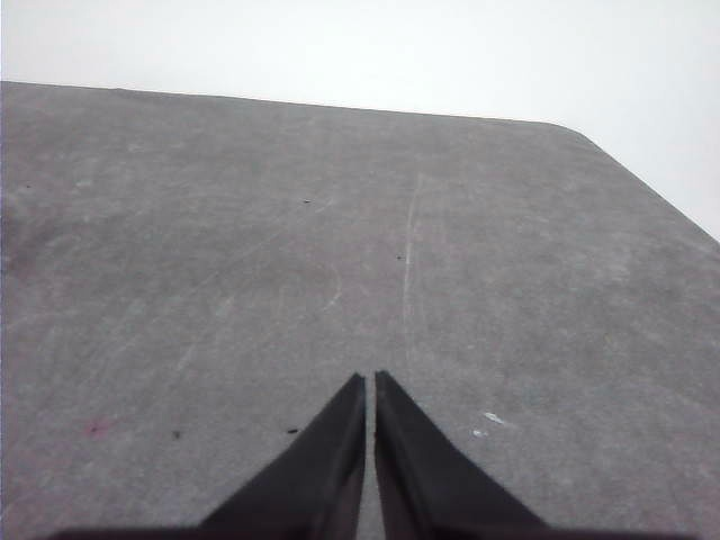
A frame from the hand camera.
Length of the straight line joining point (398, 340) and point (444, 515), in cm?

23.9 cm

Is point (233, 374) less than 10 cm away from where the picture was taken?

no

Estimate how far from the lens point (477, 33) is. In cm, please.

64.8 cm

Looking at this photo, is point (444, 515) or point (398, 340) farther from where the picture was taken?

point (398, 340)

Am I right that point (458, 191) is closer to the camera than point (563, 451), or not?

no

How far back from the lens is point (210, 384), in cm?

26.3 cm

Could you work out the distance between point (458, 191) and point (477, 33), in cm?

27.3 cm

